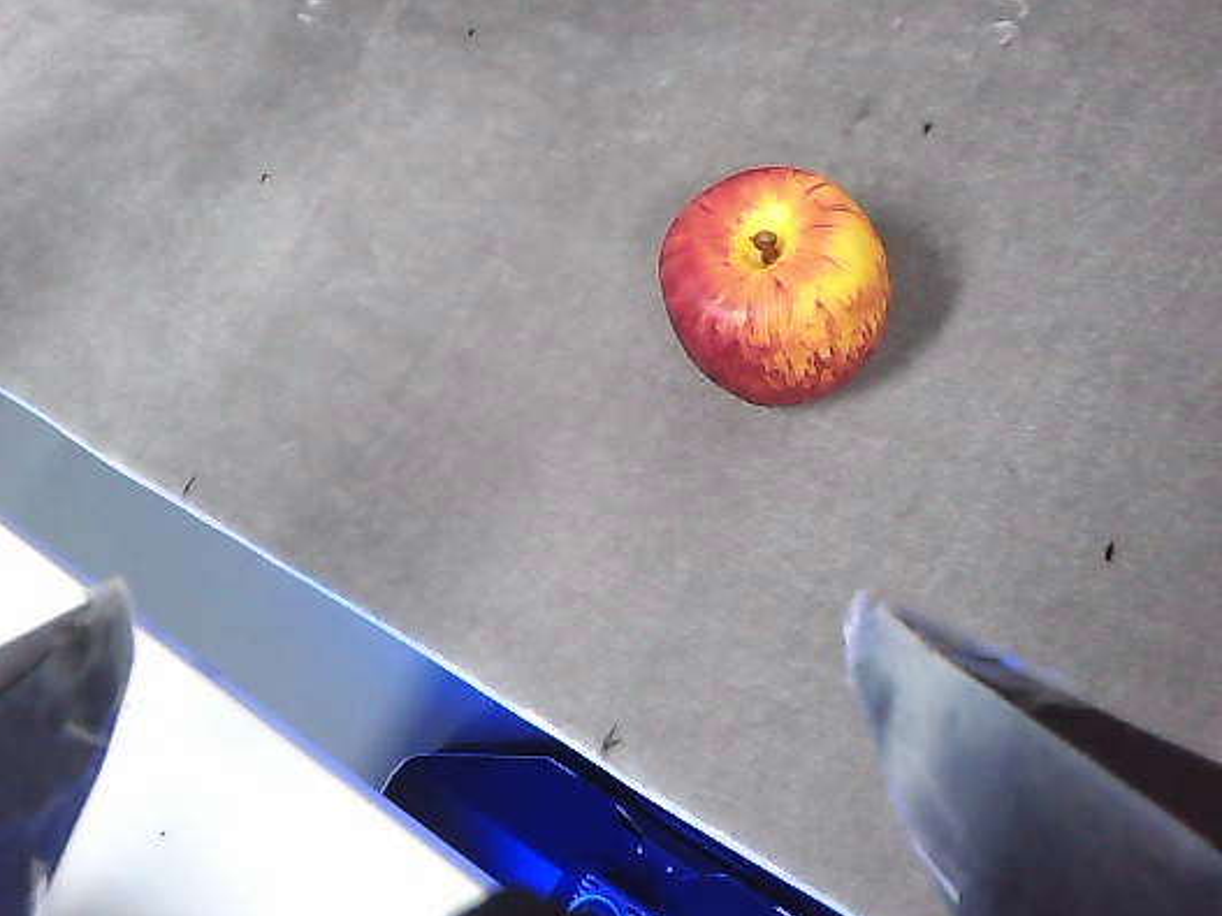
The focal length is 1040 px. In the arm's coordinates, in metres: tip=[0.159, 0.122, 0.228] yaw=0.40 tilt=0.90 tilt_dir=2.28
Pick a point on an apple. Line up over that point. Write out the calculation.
Apple: at (775, 284)
Going straight down, the gripper lands at: (748, 819)
Error right in the picture ≈ 0.032 m
Error up in the picture ≈ 0.141 m
Picture right, in the arm's axes = (cos(yaw), sin(yaw)) = (cos(0.40), sin(0.40)) = (0.921, 0.389)
Picture up, in the arm's axes = (-sin(yaw), cos(yaw)) = (-0.389, 0.921)
Move = error right × picture right + error up × picture up = 0.032 × (0.921, 0.389) + 0.141 × (-0.389, 0.921) = (-0.025, 0.142) m
Target = tip + move = (0.159, 0.122) + (-0.025, 0.142) = (0.134, 0.264) m
Distance to move = √((-0.025)² + 0.142²) = 0.144 m
Lined up to begin with (within 0.02 m)? 0.144 ≥ 0.02, so no
